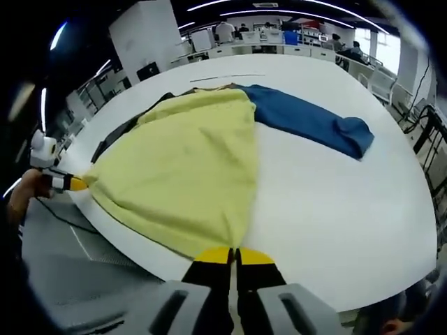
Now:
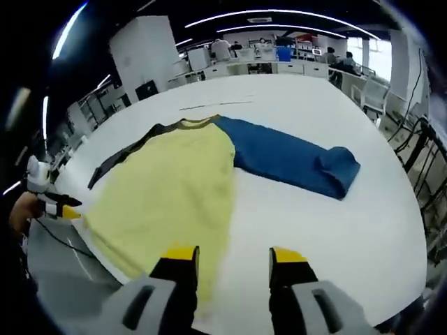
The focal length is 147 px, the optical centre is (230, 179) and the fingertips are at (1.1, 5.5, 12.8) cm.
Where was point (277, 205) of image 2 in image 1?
[302, 157]
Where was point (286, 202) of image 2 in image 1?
[309, 155]
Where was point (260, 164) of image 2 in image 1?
[280, 121]
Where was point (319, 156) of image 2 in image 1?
[336, 121]
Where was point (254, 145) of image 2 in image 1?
[273, 105]
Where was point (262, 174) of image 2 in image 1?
[282, 129]
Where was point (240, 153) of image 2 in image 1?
[260, 110]
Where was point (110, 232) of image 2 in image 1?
[120, 187]
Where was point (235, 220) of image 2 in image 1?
[260, 167]
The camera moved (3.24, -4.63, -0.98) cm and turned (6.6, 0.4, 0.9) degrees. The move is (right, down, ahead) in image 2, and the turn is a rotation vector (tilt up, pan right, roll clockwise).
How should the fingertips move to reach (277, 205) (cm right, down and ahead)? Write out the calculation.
In image 1: (302, 157)
Lens distortion: too large to triangulate
Depth ≈ 19.5 cm
Right of the camera ≈ 6.5 cm
Down from the camera ≈ 3.6 cm
From the fingertips = (right, down, depth) − fingertips = (6.5, 3.6, 19.5) − (1.1, 5.5, 12.8) = (5.4, -1.9, 6.7) cm
Would the fingertips close on that exact spot? no
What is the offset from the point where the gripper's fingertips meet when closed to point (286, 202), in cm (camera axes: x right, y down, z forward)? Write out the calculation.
In image 1: (309, 155)
Lens distortion: too large to triangulate
Depth ≈ 19.5 cm
Right of the camera ≈ 7.7 cm
Down from the camera ≈ 3.2 cm
From the fingertips = (right, down, depth) − fingertips = (7.7, 3.2, 19.5) − (1.1, 5.5, 12.8) = (6.6, -2.3, 6.7) cm
Would the fingertips close on that exact spot? no
